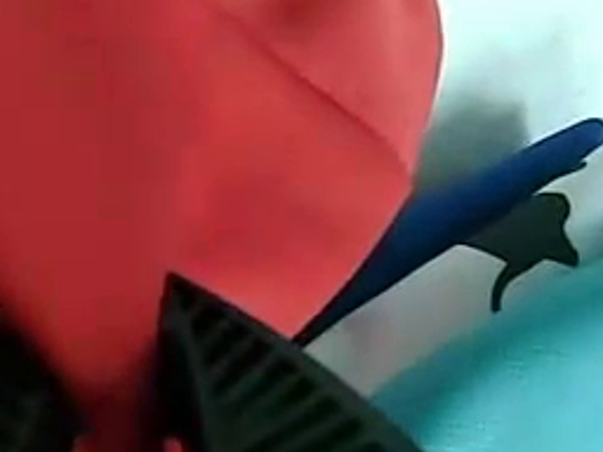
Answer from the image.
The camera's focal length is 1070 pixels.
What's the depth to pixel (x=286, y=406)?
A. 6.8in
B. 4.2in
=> B. 4.2in
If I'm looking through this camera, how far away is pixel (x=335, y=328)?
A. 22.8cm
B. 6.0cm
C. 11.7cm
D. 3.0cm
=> A. 22.8cm
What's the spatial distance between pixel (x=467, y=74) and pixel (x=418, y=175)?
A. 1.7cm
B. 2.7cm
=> B. 2.7cm
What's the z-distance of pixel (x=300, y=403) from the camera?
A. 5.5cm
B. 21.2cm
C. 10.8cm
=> C. 10.8cm
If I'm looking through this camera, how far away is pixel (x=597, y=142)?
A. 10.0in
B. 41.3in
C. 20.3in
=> A. 10.0in
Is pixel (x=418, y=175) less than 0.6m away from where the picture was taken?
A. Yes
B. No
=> A. Yes
